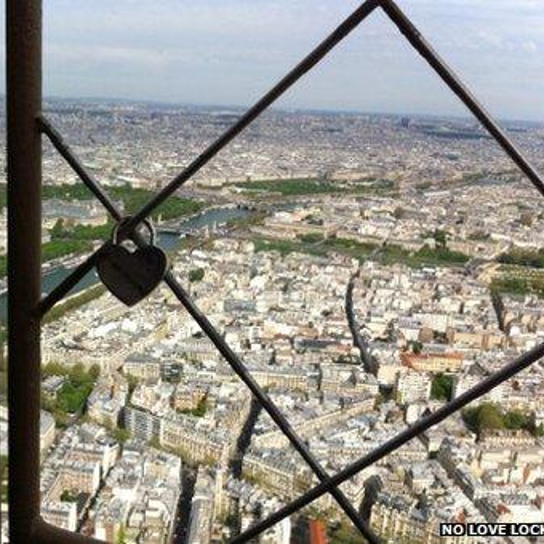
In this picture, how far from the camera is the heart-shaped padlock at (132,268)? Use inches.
27.1 in or so.

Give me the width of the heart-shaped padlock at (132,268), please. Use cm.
Probably around 4.5 cm.

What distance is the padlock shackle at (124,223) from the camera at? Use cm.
69.1 cm.

